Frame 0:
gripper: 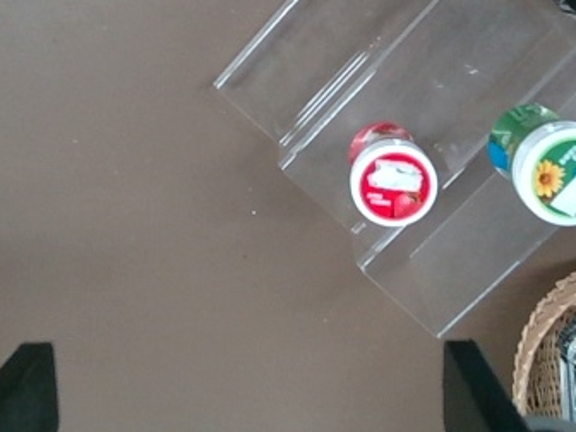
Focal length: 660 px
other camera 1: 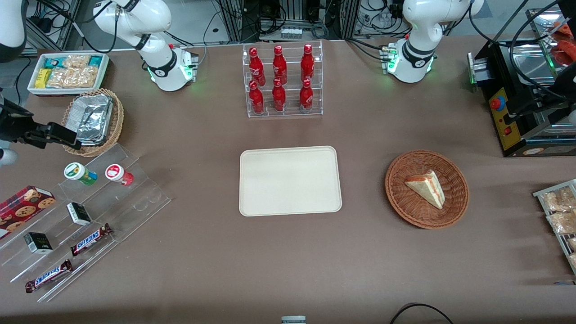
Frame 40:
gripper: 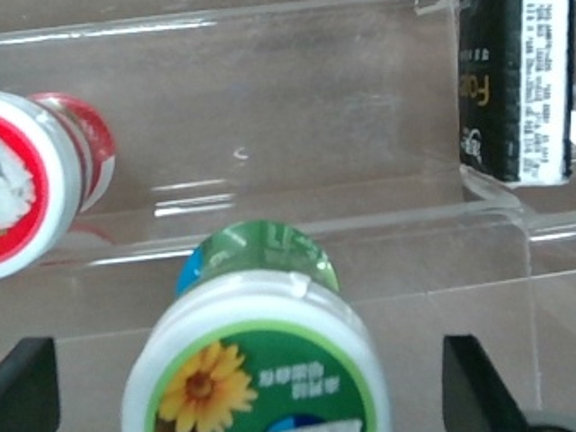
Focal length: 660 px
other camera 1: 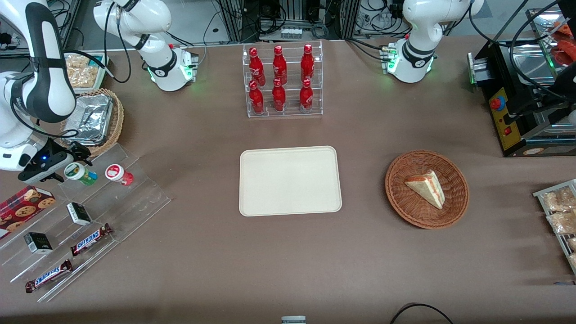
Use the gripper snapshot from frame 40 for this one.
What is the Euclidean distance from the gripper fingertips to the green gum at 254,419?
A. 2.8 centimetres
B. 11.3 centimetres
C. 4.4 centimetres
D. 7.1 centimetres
A. 2.8 centimetres
